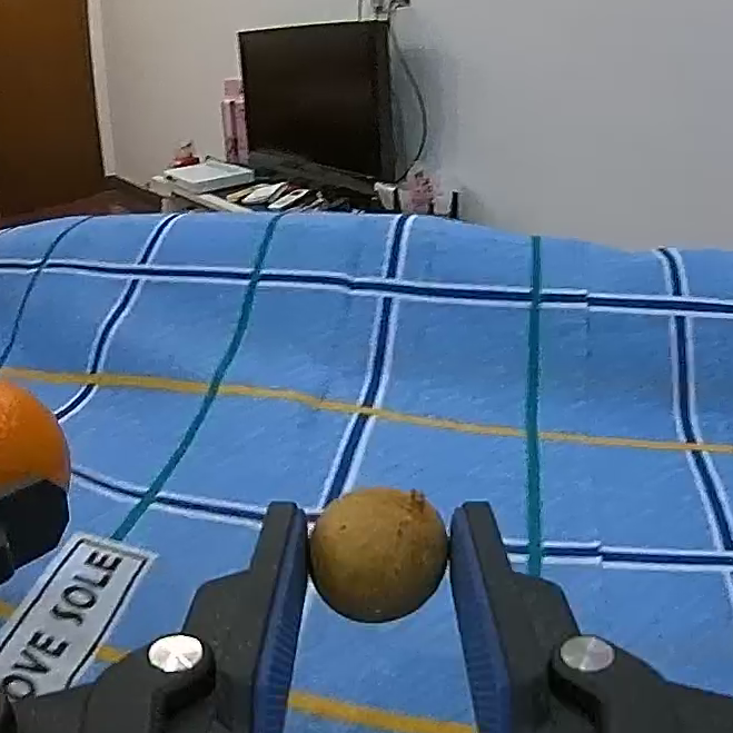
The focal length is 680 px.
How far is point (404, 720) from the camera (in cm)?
17.4
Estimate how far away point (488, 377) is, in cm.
33.4
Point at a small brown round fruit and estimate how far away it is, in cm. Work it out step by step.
Pixel: (378, 552)
Opposite edges: (378, 487), (378, 623)
Span in the image = 623 - 487 = 136 px
Physical span: about 2.4 cm
Depth = focal length * physical span / span in the image = 680 * 2.4 / 136 = 12.0 cm
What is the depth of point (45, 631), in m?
0.20
